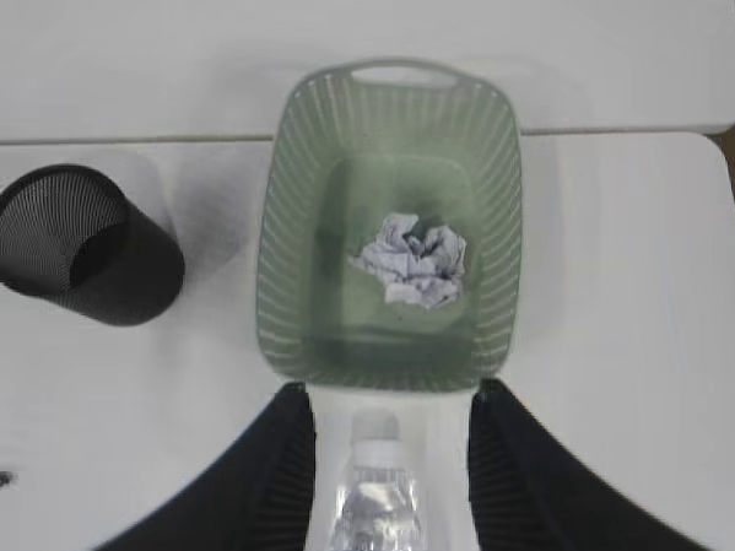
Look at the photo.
(1) What up/down adjustment of the end effector, in its own frame, centers it on the bottle at (377, 540) (centimetres)?
Solution: down by 20.9 cm
(2) How far ahead of the fingertips is the bottle at (377, 540), measured along the gripper's pointing direction (centimetres)?
Solution: 15.1 cm
(3) how much to nudge the hand left or right for the bottle at (377, 540)
Answer in centimetres.
Solution: left by 0.5 cm
